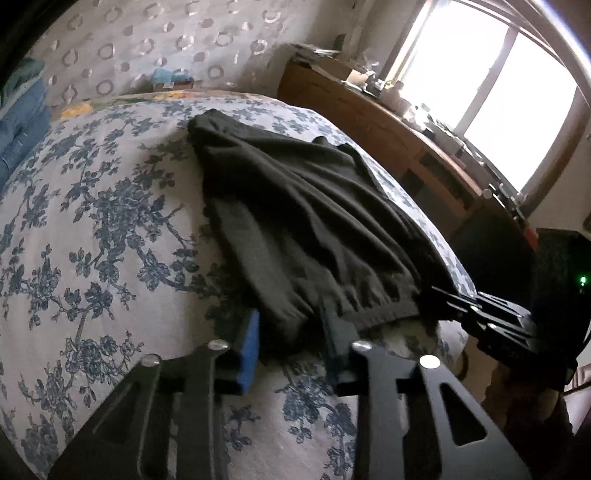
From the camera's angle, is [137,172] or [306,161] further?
[306,161]

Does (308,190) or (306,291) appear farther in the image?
(308,190)

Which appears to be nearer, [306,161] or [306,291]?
[306,291]

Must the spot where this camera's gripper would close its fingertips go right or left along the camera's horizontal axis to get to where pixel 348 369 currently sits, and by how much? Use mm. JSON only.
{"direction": "right", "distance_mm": 21}

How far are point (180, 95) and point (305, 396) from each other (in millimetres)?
1276

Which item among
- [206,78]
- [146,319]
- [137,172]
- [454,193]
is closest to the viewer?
[146,319]

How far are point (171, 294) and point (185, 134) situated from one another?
194mm

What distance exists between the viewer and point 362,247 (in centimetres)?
17.2

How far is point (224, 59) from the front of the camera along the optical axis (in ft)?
4.223

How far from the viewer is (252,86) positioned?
62.73 inches

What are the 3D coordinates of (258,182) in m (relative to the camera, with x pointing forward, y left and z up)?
(0.165, 0.023, 0.051)

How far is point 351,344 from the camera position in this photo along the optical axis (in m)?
0.079

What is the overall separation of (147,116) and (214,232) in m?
0.226

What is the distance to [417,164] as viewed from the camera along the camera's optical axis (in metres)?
1.041

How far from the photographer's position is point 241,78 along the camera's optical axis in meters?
1.494

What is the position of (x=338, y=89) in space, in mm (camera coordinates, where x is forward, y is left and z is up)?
(1276, -342, 1122)

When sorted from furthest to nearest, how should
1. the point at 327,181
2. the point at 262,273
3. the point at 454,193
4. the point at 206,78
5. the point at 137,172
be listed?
the point at 206,78
the point at 454,193
the point at 327,181
the point at 137,172
the point at 262,273

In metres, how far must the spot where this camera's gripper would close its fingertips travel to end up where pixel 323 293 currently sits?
0.024

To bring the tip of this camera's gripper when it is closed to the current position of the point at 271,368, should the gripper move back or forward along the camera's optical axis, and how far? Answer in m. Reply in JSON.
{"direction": "back", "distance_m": 0.020}

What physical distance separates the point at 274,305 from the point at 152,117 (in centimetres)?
28.4

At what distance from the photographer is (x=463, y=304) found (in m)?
0.147

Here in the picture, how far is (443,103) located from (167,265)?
183.3 centimetres

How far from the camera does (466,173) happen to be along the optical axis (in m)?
0.999

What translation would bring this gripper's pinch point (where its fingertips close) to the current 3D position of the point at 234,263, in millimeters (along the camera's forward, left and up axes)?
(12, 35, 27)

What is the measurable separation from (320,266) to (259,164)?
90mm

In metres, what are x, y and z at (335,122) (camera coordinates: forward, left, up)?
(1.399, -0.321, 0.894)

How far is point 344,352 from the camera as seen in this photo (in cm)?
7.6
